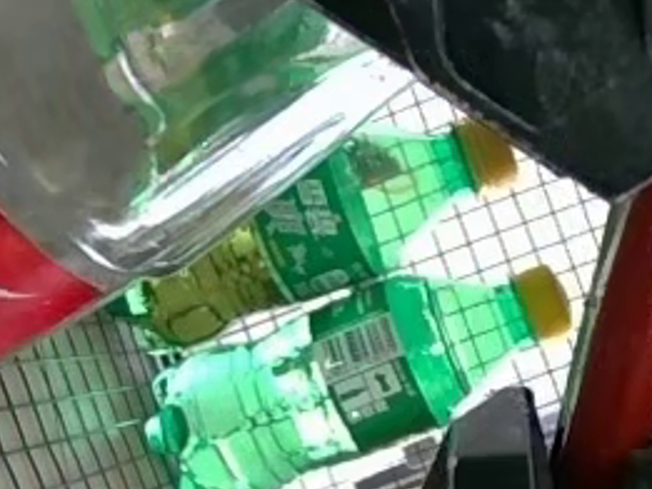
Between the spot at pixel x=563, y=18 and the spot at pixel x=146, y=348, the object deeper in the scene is the spot at pixel x=146, y=348.
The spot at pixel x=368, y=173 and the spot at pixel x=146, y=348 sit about 108mm from each other.
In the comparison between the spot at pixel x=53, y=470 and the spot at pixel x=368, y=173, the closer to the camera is the spot at pixel x=53, y=470.
